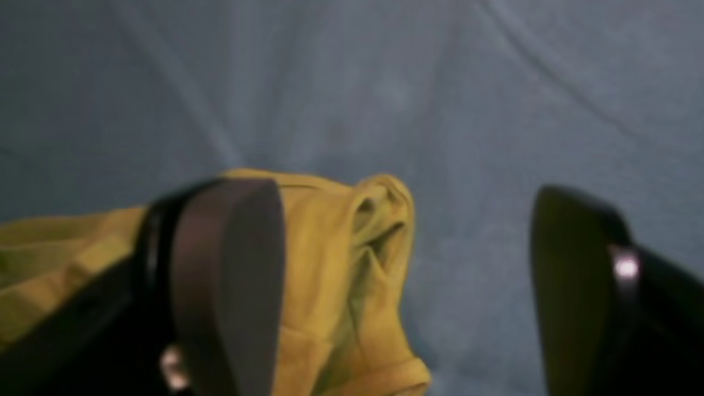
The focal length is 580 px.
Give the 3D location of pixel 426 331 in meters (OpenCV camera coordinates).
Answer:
(0.027, 0.047, 0.202)

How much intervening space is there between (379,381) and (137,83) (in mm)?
214

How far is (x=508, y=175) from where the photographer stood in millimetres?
209

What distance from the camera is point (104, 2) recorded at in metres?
0.361

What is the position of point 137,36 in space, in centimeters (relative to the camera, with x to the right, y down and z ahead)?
(-11.4, -8.6, 33.6)

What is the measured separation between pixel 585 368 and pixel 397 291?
127 millimetres

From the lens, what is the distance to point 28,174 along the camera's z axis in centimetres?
33.9

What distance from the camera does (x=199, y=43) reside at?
310mm

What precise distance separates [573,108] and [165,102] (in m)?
0.199

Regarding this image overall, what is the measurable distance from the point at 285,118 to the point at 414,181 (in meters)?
0.072

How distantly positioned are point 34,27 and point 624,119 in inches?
13.94

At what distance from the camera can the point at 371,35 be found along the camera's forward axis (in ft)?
0.855

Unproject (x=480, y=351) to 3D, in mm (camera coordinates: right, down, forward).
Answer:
(44, 52, 191)

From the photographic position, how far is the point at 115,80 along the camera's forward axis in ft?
1.090

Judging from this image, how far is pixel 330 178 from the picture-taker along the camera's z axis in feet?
0.796

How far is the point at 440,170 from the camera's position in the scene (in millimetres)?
222

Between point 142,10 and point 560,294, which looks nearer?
point 560,294

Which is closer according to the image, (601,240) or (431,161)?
(601,240)

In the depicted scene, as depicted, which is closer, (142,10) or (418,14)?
(418,14)

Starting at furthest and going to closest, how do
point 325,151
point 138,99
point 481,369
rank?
point 138,99
point 325,151
point 481,369

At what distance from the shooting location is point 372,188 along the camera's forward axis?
0.206 meters

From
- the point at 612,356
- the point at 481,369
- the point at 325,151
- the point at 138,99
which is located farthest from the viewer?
the point at 138,99

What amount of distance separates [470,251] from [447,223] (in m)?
0.014
